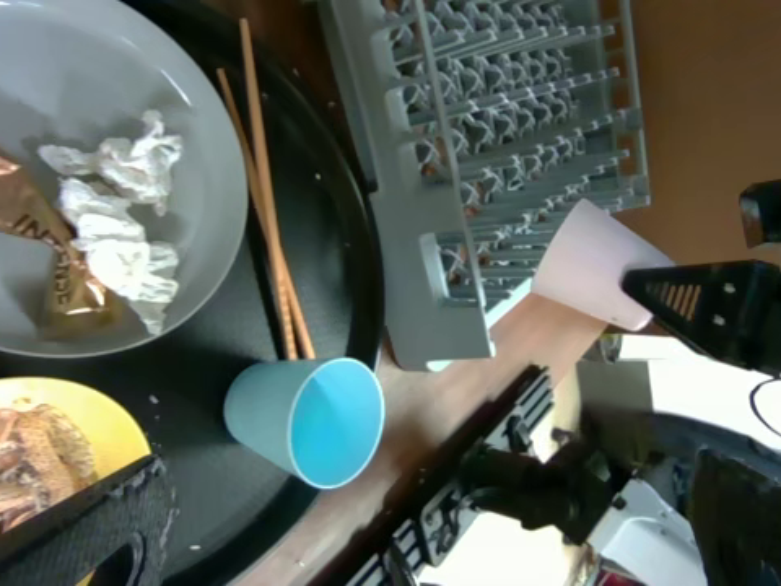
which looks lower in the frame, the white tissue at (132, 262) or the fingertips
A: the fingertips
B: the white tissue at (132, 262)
A
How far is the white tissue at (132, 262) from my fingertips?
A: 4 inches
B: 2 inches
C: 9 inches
C
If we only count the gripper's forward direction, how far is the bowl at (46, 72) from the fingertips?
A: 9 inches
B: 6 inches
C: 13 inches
A
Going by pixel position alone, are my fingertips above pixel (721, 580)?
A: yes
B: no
A
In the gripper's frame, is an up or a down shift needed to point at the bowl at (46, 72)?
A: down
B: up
B
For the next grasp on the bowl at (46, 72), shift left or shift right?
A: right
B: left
B
